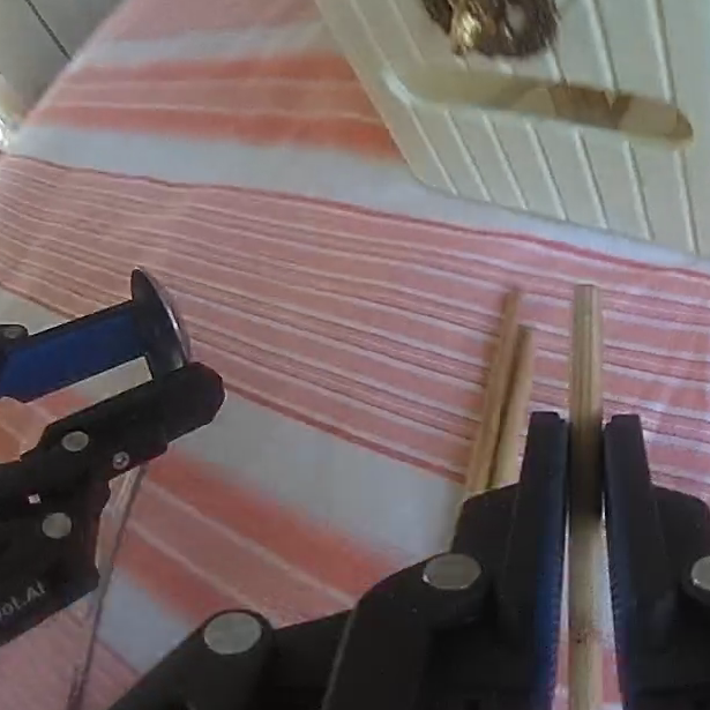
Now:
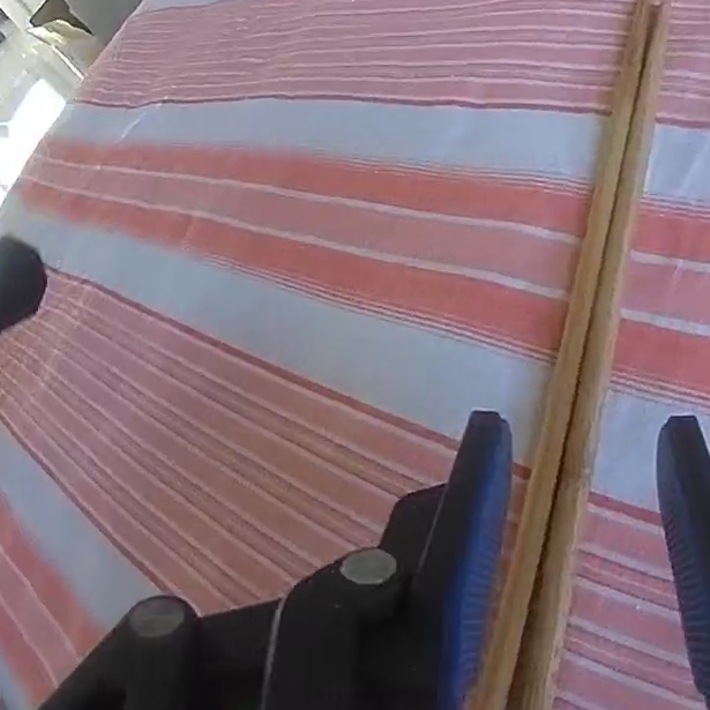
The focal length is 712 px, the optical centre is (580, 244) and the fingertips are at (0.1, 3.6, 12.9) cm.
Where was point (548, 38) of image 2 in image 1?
[400, 355]
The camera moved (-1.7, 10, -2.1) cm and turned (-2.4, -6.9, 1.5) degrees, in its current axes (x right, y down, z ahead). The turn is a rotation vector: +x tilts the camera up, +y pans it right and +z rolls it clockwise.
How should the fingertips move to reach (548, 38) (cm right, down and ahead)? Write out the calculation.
Same point in image 1: (400, 355)
Lens distortion: small
Without the rotation = (400, 355) rotated by (2.4, 6.9, -1.5) degrees = (492, 326)
Disparity in y = 326 - 38 = 288 px
Pixels from centre = 326 - 244 = 82 px
Depth = (focal length × move down - pixels from centre × move ahead) / disparity = (712 × 10 - 82 × (-2.1)) / 288 = (7120 - (-172.2)) / 288 = 7292.2 / 288 = 25.3 cm
Right of the camera ≈ -1.1 cm
Down from the camera ≈ -7.6 cm
From the fingertips = (right, down, depth) - fingertips = (-1.1, -7.6, 25.3) - (0.1, 3.6, 12.9) = (-1.2, -11.2, 12.4) cm
Between the fingers? no
